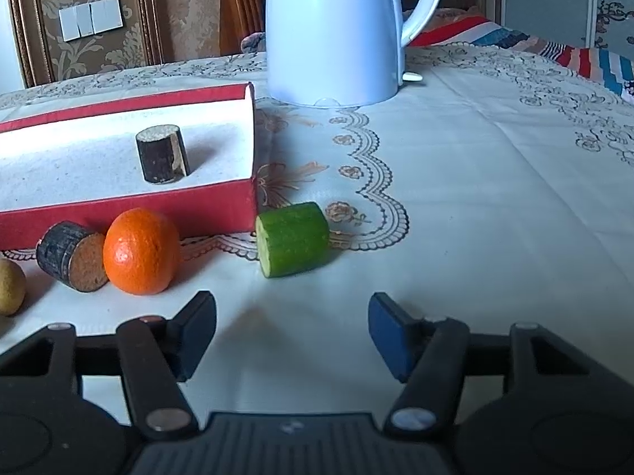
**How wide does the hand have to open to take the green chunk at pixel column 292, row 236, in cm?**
3.5 centimetres

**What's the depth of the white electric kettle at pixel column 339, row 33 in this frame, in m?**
0.403 metres

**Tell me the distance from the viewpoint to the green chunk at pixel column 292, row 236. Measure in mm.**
196 millimetres

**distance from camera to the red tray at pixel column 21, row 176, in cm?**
33.7 centimetres

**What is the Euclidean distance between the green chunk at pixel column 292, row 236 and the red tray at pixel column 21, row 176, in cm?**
29.2 centimetres

